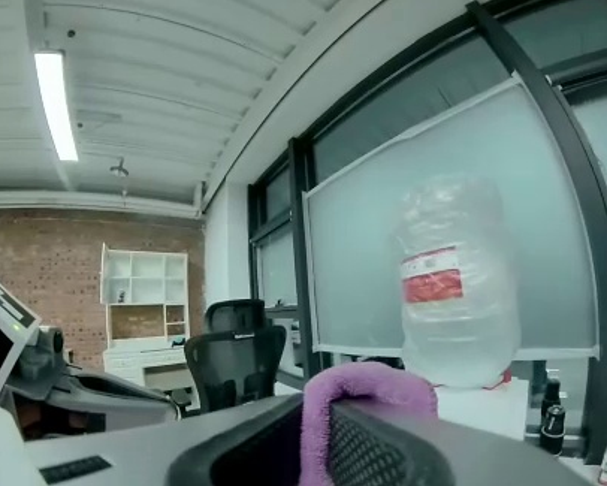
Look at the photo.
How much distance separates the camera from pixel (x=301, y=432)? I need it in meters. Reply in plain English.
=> The camera sees pixel (x=301, y=432) at a depth of 0.081 m.
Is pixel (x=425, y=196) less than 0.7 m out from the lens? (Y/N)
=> Y
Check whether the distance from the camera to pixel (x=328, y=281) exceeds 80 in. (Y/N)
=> N
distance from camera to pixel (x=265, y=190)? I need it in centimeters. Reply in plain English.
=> The camera sees pixel (x=265, y=190) at a depth of 268.0 cm.
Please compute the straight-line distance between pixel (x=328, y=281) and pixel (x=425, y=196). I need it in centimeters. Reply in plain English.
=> The distance from pixel (x=328, y=281) to pixel (x=425, y=196) is 121.7 cm.
